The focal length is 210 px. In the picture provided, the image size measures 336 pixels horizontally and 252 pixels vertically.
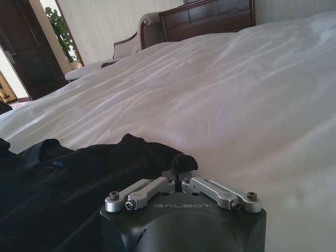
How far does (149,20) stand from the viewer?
8.407 ft

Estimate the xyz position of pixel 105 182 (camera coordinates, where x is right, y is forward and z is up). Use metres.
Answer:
(-0.063, 0.218, -0.059)

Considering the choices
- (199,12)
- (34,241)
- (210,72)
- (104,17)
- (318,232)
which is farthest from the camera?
(104,17)

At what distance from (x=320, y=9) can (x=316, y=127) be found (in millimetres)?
3088

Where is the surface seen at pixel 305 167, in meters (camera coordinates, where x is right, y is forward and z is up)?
(0.135, 0.196, -0.039)

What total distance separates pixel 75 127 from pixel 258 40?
64.9 cm

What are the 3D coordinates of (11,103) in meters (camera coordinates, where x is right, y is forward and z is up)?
(-3.182, 4.218, 0.510)

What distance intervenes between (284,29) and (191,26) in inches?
82.01

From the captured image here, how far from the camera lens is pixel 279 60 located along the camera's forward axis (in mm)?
456

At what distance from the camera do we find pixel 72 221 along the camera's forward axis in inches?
7.56

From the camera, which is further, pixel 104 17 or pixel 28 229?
pixel 104 17

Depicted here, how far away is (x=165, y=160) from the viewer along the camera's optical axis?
0.238 m

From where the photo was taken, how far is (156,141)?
28.8 centimetres

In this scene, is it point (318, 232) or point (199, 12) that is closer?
point (318, 232)

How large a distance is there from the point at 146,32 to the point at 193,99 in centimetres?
261.6

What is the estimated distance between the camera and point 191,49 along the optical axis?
82.6cm

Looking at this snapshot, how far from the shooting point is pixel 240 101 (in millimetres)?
325

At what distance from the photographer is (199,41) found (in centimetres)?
98.3

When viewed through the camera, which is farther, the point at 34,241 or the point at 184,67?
the point at 184,67

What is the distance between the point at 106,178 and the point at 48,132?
27.9cm

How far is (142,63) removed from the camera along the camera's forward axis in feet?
2.971

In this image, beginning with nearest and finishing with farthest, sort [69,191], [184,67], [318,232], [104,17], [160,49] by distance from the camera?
[318,232] → [69,191] → [184,67] → [160,49] → [104,17]

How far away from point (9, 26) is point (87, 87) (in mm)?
4426
